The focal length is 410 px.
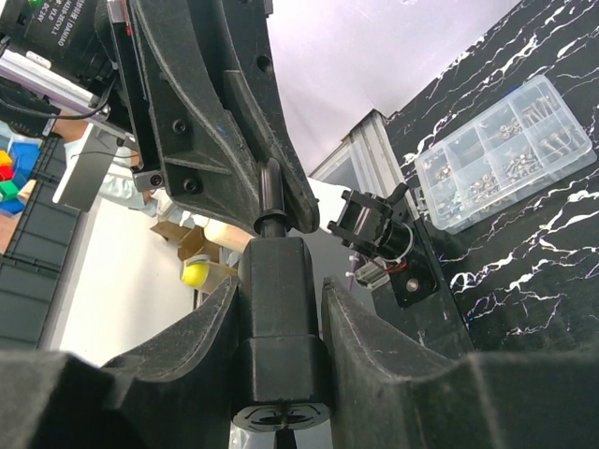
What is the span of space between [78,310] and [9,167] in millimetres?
1096

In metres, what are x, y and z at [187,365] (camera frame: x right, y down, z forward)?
(-0.019, 0.024, 0.069)

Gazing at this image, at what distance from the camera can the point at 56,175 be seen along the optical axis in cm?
253.7

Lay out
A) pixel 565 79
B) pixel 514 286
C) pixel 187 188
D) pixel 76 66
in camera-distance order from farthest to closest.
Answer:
1. pixel 565 79
2. pixel 514 286
3. pixel 76 66
4. pixel 187 188

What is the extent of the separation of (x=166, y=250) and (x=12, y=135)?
1365 mm

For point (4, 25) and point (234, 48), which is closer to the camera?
point (234, 48)

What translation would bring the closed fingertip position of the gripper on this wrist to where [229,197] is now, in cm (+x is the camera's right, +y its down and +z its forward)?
(-2.5, -3.3, 3.4)

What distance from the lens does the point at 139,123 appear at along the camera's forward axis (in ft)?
0.660

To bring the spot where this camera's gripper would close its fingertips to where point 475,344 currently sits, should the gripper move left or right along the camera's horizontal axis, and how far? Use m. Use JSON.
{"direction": "right", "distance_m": 0.224}

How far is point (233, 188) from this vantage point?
0.176 metres

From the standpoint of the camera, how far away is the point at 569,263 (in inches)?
18.01

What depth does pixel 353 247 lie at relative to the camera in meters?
0.565

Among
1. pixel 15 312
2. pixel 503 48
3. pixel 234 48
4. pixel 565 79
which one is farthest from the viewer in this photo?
pixel 15 312

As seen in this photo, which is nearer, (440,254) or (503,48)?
(440,254)

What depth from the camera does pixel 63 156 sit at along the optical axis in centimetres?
266.4

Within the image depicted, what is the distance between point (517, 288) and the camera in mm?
491

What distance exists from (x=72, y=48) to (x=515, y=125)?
50.7 cm

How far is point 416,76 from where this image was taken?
0.764 metres

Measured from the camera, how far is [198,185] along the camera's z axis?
0.205 meters

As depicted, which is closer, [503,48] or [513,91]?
[513,91]

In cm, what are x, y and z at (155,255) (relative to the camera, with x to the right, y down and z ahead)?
(-98.3, 21.4, 273.9)

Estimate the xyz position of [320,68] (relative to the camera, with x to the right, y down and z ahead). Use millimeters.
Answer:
(38, -289, 756)

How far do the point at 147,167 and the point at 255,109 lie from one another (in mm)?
71

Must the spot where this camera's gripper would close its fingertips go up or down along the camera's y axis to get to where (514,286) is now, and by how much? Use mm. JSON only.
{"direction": "down", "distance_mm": 55}

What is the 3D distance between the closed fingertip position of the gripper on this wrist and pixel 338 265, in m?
0.606

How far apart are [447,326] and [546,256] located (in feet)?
0.487

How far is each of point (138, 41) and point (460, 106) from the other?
605 mm
